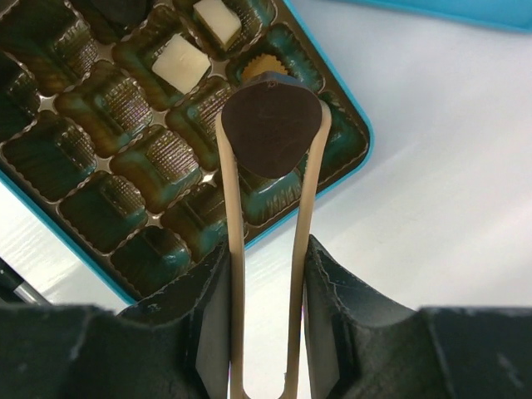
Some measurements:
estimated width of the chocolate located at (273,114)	1.2 inches
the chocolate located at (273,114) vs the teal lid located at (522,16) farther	The teal lid
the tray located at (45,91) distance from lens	7.8 inches
